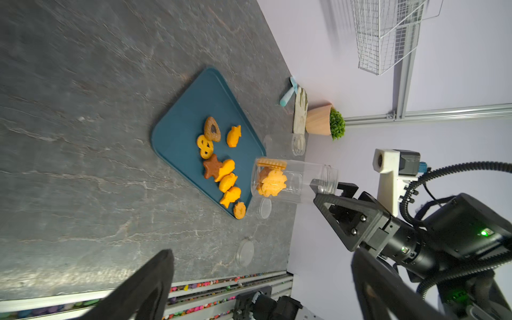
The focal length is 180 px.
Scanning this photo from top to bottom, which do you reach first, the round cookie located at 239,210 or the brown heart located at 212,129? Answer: the brown heart
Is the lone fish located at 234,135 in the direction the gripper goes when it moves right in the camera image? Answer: no
